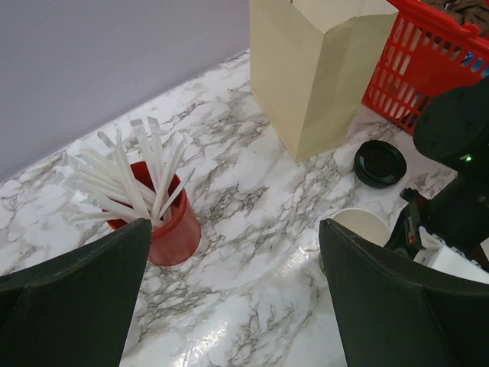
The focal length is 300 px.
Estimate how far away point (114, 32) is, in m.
0.516
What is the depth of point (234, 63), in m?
0.719
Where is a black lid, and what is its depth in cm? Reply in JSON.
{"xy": [380, 163], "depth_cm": 56.4}
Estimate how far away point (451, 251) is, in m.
0.241
